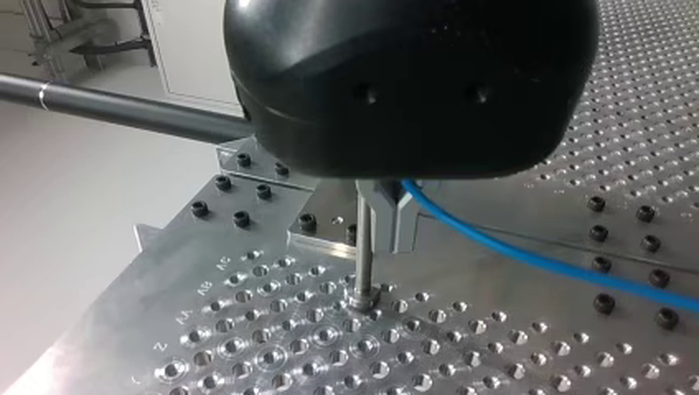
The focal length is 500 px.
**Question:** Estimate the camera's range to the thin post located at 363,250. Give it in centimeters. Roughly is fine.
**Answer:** 24cm

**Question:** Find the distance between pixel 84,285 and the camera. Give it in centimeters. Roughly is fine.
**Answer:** 124cm

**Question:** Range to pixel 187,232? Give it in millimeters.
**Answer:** 307mm

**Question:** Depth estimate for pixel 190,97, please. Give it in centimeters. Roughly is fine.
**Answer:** 193cm

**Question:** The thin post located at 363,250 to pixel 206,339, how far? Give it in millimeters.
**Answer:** 88mm

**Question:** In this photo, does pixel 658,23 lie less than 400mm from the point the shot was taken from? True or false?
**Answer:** false

